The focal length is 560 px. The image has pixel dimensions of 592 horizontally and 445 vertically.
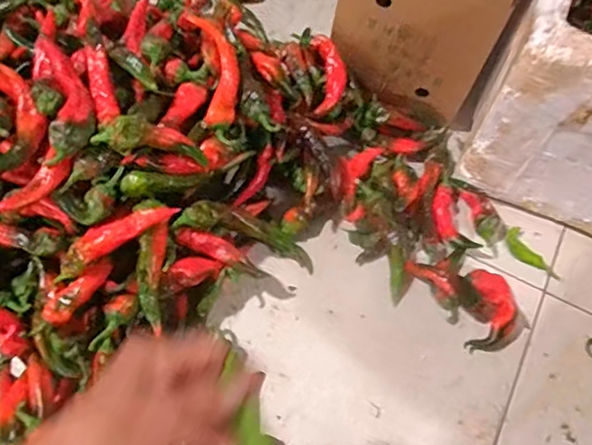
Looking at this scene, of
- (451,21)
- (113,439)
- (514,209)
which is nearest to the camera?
(113,439)

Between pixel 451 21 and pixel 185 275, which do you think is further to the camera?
pixel 451 21

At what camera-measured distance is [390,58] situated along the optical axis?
66.9 cm

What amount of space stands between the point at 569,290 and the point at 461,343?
14.8cm

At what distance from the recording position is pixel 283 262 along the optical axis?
0.63m

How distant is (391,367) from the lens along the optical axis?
0.59 metres

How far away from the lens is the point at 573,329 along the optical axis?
611mm

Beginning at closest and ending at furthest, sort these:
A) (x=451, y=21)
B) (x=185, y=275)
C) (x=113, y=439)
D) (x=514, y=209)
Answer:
(x=113, y=439) < (x=185, y=275) < (x=451, y=21) < (x=514, y=209)

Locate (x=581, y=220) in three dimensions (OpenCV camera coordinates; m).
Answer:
(0.329, -0.002, 0.641)

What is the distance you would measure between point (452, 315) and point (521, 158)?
18.5 cm

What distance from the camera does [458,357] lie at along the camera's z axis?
590 millimetres

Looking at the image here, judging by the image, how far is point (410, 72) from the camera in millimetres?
681

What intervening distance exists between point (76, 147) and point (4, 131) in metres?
0.07

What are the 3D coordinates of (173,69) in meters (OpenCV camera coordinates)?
(-0.123, -0.153, 0.556)

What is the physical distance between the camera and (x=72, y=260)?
51.1 centimetres

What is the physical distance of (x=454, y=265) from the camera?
2.075 feet

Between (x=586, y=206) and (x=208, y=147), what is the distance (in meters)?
0.42

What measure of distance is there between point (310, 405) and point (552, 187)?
35.9cm

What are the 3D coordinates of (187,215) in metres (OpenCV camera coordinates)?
(-0.109, -0.007, 0.557)

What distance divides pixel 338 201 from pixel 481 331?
0.685 feet

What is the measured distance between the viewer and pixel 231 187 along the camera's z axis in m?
0.63

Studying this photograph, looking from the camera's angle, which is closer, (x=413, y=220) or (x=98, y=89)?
(x=98, y=89)

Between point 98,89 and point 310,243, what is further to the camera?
point 310,243
